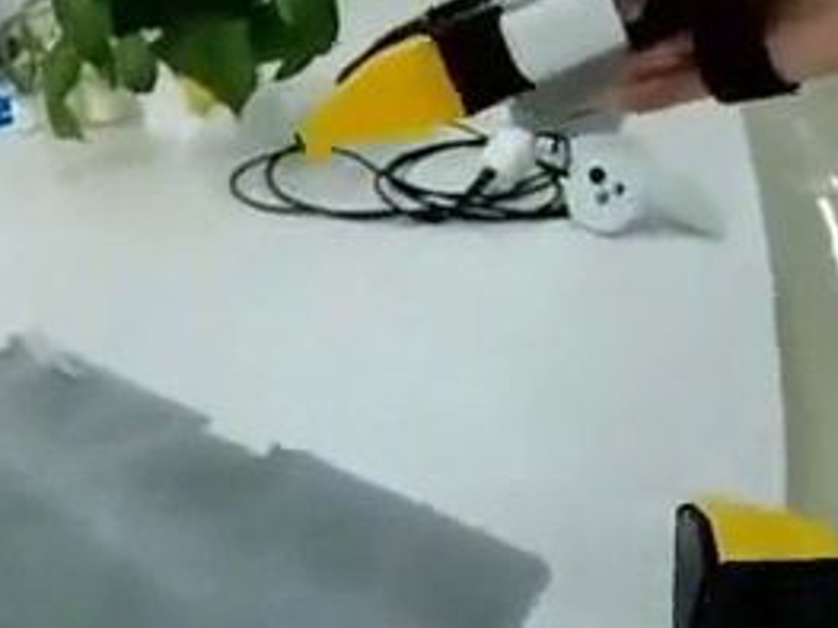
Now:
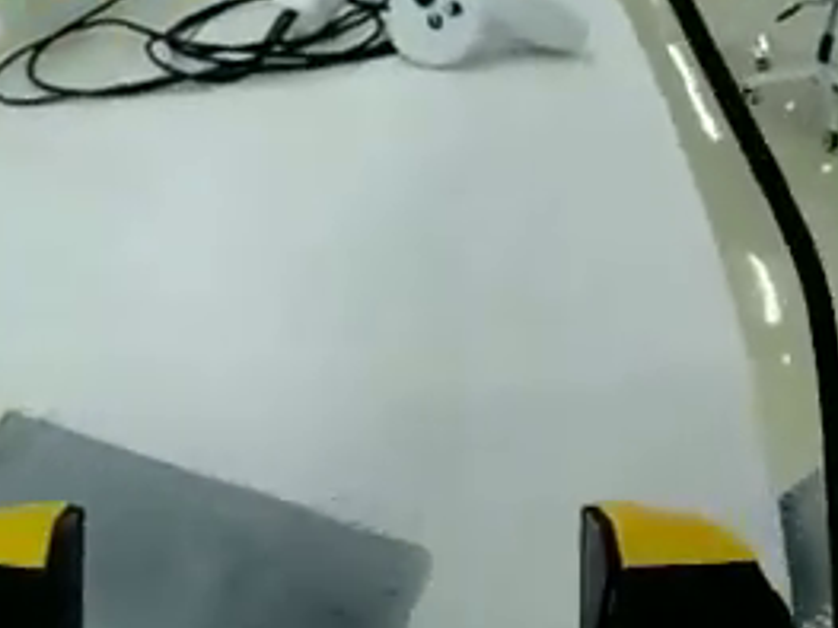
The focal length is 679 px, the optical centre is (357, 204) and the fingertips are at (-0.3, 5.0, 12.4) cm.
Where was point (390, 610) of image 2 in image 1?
[517, 602]
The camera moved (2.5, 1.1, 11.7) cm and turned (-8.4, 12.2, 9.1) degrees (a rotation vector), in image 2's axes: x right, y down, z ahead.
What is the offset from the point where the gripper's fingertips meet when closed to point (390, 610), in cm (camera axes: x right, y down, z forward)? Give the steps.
Same point in image 1: (517, 602)
Lens distortion: too large to triangulate
Depth by eye ≈ 15.6 cm
Right of the camera ≈ 0.9 cm
Down from the camera ≈ 10.7 cm
Offset = (right, down, depth) − fingertips = (0.9, 10.7, 15.6) − (-0.3, 5.0, 12.4) = (1.2, 5.7, 3.2) cm
Between the fingers? no
